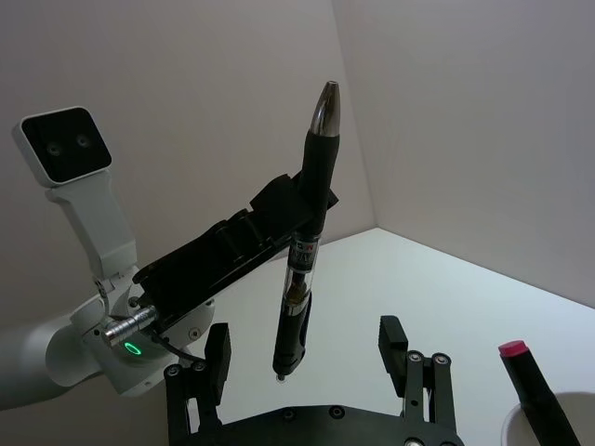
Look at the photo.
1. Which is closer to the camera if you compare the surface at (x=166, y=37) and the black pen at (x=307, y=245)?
black pen at (x=307, y=245)
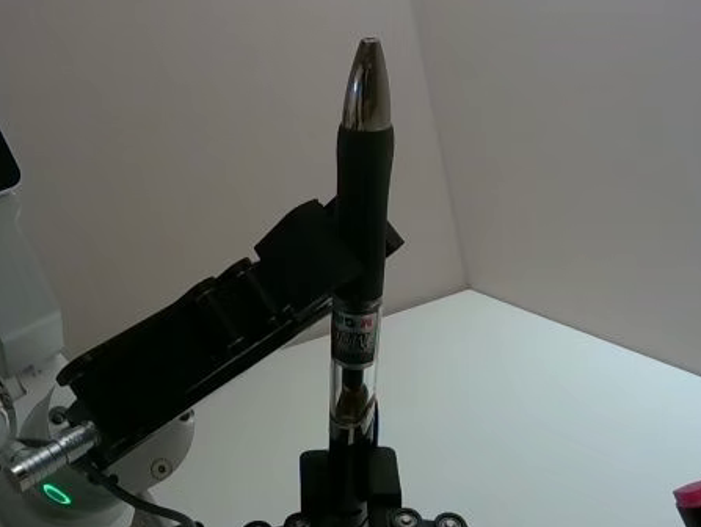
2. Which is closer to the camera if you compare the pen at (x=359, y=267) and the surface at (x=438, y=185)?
pen at (x=359, y=267)
